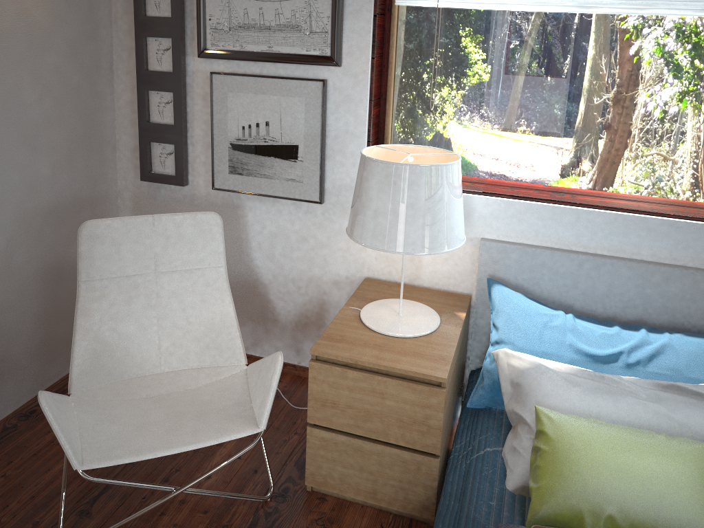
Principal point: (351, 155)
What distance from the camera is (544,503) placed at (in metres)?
1.47

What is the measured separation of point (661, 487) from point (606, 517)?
5.9 inches

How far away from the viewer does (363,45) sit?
229 centimetres

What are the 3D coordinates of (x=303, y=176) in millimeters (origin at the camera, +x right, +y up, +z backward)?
(-196, -86, -2429)

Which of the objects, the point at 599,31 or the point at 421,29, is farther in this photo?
the point at 421,29

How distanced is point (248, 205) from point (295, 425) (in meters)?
0.90

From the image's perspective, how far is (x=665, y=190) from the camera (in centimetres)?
218

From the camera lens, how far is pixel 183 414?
6.15 ft

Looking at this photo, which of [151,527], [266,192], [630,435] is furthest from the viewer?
[266,192]

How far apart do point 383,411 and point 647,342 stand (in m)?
0.88

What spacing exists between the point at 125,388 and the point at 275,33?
1386mm

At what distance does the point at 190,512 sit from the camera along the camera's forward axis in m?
1.87

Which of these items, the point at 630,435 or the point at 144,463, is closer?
the point at 630,435

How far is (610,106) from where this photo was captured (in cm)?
219

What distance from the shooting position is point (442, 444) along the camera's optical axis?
5.95 ft

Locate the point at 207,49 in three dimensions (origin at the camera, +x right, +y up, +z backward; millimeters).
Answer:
(-594, 435, -2460)

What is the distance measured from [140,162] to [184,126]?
0.93 feet

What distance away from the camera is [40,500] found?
1.89m

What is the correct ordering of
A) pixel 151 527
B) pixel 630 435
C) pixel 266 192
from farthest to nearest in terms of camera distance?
pixel 266 192 > pixel 151 527 > pixel 630 435

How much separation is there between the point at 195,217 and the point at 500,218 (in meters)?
1.14

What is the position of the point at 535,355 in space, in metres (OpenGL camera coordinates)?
(0.59, -0.64, -1.93)

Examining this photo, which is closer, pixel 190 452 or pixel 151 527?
pixel 151 527

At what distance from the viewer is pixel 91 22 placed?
249 centimetres
